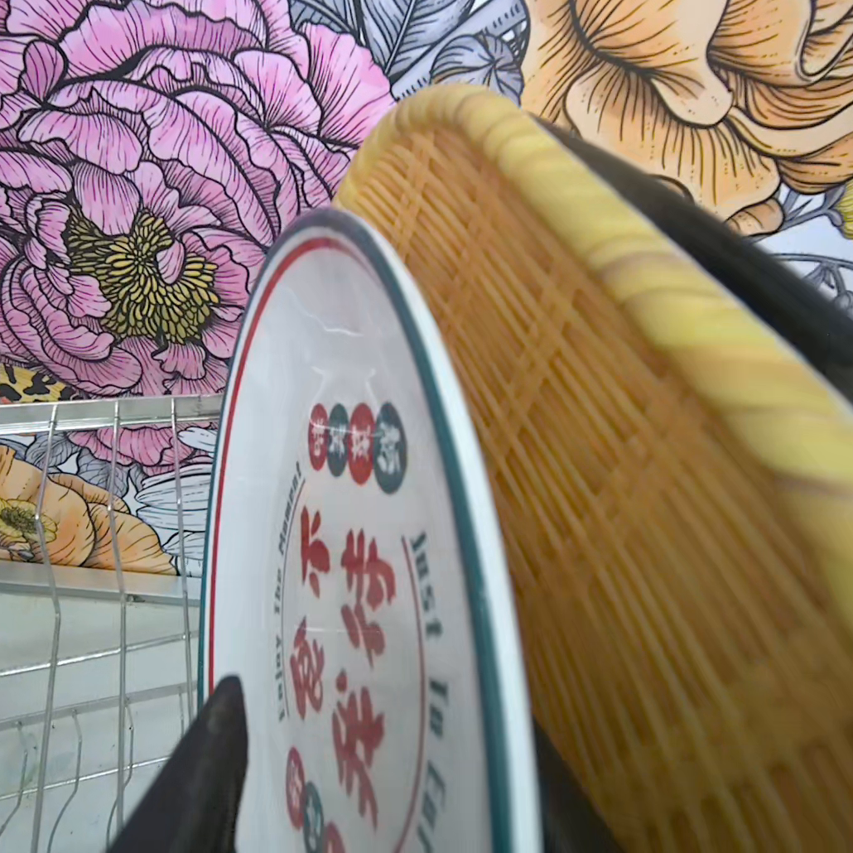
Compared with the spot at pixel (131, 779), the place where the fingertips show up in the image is higher.
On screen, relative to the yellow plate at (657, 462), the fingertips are lower.
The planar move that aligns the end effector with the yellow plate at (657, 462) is 4 centimetres to the right and 4 centimetres up.
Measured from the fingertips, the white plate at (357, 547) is 3 centimetres away.
